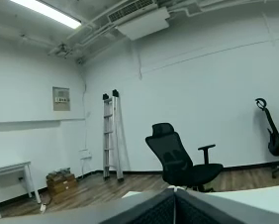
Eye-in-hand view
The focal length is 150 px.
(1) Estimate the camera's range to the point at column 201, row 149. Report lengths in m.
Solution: Looks like 1.637 m.
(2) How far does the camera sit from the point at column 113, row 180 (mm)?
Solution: Close to 3008 mm.
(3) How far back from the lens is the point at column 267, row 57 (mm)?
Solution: 1801 mm or so.
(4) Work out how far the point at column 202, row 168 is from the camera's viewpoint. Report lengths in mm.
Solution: Somewhere near 1490 mm.
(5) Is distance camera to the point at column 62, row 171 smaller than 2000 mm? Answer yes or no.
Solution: No
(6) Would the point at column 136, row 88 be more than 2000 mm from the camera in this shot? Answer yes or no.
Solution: Yes
